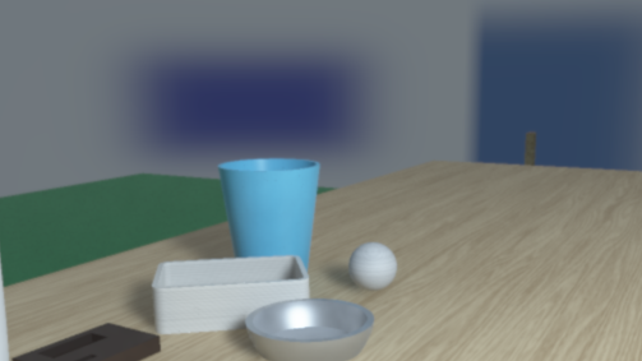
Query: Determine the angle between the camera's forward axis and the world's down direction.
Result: ~82°
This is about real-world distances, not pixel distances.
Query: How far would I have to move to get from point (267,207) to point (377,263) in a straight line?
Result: ~10 centimeters
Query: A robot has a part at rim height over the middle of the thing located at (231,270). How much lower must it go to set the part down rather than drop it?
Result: ~3 centimeters
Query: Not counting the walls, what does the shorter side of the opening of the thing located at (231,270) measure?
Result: ~6 centimeters
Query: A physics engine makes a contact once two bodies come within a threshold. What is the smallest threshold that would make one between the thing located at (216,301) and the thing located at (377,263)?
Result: ~4 centimeters
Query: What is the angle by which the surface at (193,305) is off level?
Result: ~90°
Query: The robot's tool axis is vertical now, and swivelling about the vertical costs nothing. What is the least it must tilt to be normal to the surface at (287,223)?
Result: ~82°
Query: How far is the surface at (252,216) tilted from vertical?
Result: ~8°
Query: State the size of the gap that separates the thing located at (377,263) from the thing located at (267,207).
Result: ~4 centimeters
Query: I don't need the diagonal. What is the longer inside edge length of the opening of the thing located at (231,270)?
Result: ~10 centimeters
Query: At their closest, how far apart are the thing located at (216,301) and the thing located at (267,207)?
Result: ~2 centimeters
